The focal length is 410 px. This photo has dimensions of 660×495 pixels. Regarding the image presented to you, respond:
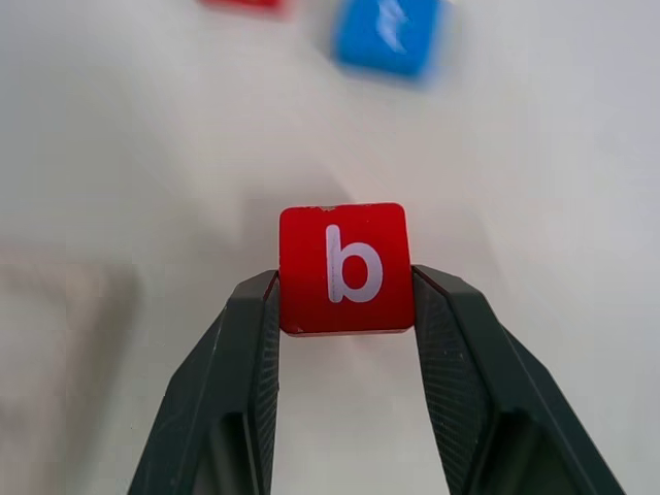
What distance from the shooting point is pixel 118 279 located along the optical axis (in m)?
0.132

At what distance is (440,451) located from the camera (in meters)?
0.079

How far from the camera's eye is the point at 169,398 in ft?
0.209

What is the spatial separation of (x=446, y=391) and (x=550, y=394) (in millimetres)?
18

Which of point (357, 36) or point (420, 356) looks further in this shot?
point (357, 36)

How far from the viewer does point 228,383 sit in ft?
0.205

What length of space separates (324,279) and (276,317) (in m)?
0.016

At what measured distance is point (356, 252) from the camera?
100 mm

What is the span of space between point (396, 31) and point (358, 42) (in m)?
0.014

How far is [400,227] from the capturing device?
4.04 inches

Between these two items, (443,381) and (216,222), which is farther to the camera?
(216,222)

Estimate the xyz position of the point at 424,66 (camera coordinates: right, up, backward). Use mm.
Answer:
(35, 64, -144)

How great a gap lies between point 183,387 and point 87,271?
0.088 m

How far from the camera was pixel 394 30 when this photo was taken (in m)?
0.143

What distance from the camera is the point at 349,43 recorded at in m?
0.144

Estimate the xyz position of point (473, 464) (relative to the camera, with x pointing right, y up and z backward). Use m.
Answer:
(0.024, -0.035, -0.064)

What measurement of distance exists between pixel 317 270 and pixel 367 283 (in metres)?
0.013

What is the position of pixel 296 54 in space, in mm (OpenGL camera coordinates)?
(-11, 73, -154)

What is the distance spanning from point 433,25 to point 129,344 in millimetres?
149

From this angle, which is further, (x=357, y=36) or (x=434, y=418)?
(x=357, y=36)

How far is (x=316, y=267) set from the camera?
0.325 ft
